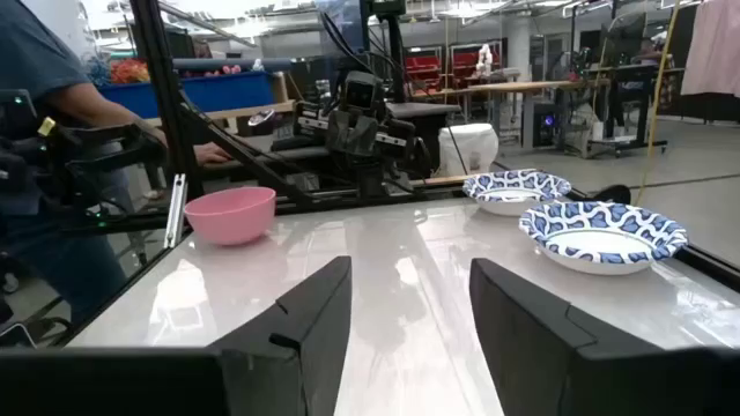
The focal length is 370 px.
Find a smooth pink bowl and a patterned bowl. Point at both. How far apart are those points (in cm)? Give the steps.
Smooth pink bowl: at (229, 215), depth ≈ 54.7 cm
Patterned bowl: at (602, 237), depth ≈ 46.8 cm
Offset across the image ≈ 50.5 cm
Depth offset = 54.7 - 46.8 = 7.9 cm
Distance = sqrt(offset across the image^2 + depth offset^2) = sqrt(50.5^2 + 7.9^2) = 51.1 cm
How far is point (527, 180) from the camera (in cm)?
65.7
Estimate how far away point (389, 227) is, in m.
0.600
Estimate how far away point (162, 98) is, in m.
0.648
